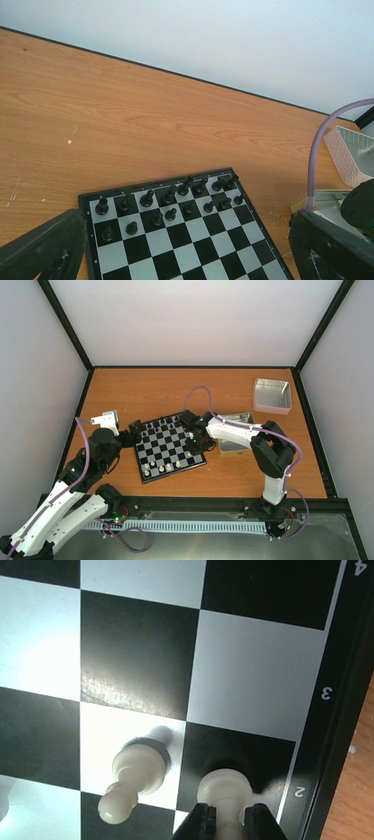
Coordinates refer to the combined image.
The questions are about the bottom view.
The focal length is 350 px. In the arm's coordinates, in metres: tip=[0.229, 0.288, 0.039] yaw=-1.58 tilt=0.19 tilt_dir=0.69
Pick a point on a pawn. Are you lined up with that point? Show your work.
Pawn: at (225, 787)
Spot straight below the gripper: (234, 817)
Gap right in the image: about -0.002 m
Gap up in the image: about 0.007 m
Image right, in the arm's axes = (cos(yaw), sin(yaw)) = (cos(-1.58), sin(-1.58)) = (-0.009, -1.000)
Image up, in the arm's axes = (-sin(yaw), cos(yaw)) = (1.000, -0.009)
Move = gap right * image right + gap up * image up = -0.002 * (-0.009, -1.000) + 0.007 * (1.000, -0.009) = (0.007, 0.002) m
Goal = tip + move = (0.229, 0.288) + (0.007, 0.002) = (0.236, 0.290) m
Length of the move = sqrt(0.007^2 + 0.002^2) = 0.007 m
Lined up (within 0.02 m)? 0.007 < 0.02, so yes
